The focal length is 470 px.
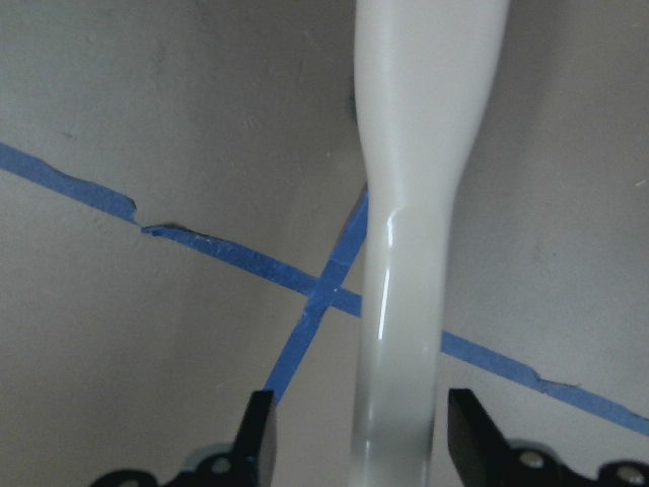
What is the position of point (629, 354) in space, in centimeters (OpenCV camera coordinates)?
(13.5, 5.2, 21.1)

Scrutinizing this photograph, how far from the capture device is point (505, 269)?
19.6 centimetres

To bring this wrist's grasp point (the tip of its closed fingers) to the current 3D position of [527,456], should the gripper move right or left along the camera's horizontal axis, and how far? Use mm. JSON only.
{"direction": "right", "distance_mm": 36}

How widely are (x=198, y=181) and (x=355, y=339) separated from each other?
95 mm

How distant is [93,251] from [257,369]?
87 mm

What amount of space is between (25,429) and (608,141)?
0.289 meters

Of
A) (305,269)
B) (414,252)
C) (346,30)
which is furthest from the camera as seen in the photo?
(305,269)

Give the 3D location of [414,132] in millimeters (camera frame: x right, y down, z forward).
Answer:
(22, -29, 125)

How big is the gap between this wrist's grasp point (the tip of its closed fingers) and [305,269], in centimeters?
6.4

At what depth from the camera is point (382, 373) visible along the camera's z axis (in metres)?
0.139

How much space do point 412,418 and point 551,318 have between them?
0.097 metres

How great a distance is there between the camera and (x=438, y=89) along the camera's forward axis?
12.2cm

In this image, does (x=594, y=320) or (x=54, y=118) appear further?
(x=594, y=320)

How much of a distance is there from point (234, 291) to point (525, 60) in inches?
5.67

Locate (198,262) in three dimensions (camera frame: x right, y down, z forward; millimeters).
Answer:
(-55, 9, 195)

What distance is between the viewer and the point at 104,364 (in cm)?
21.3

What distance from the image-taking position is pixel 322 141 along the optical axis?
0.177m

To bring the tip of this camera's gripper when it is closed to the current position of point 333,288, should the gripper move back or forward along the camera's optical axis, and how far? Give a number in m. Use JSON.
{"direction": "forward", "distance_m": 0.039}

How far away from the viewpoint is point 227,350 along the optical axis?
0.210 meters

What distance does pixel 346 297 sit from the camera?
0.658ft

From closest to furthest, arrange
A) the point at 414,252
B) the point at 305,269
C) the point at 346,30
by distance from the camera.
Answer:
1. the point at 414,252
2. the point at 346,30
3. the point at 305,269

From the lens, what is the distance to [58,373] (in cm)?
21.5

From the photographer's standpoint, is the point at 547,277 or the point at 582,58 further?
the point at 547,277

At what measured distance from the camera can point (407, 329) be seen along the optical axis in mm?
136

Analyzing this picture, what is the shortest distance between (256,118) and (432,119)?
0.248ft

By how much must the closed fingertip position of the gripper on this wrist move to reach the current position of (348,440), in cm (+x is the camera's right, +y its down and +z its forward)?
(-0.2, 3.8, 6.9)

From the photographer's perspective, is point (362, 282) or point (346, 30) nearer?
point (346, 30)
